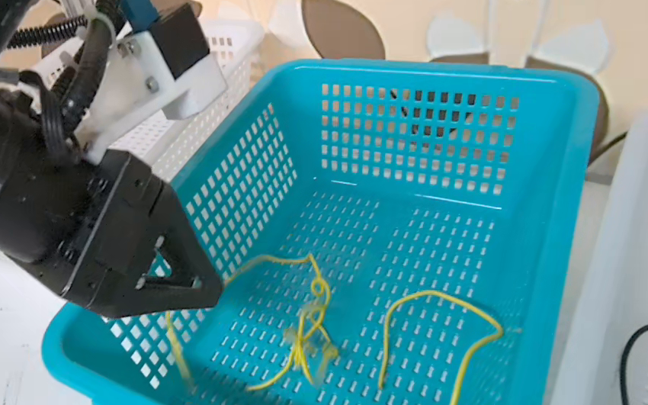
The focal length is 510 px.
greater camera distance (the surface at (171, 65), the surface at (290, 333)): The surface at (290, 333)
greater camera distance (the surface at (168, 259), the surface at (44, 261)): The surface at (168, 259)
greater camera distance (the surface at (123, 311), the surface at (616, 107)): The surface at (616, 107)
